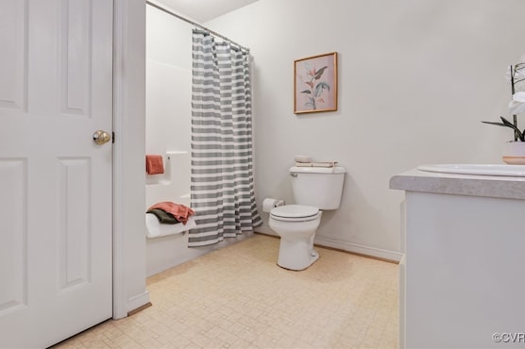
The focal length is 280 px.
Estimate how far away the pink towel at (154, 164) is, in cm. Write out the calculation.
Edge pixels: (154, 154), (154, 174)
Actual span ≈ 17.0 cm
Span in the image = 174 - 154 = 20 px
Distance from the camera = focal length * actual span / span in the image = 280 * 17.0 / 20 = 238.0 cm
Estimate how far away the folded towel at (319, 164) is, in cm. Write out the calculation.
Edge pixels: (295, 164), (338, 164)
Actual span ≈ 34.0 cm
Span in the image = 338 - 295 = 43 px
Distance from the camera = focal length * actual span / span in the image = 280 * 34.0 / 43 = 221.4 cm
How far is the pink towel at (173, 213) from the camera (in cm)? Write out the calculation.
Edge pixels: (149, 207), (189, 218)
Actual span ≈ 30.4 cm
Span in the image = sqrt((189 - 149)^2 + (218 - 207)^2) = 41 px
Distance from the camera = focal length * actual span / span in the image = 280 * 30.4 / 41 = 207.6 cm
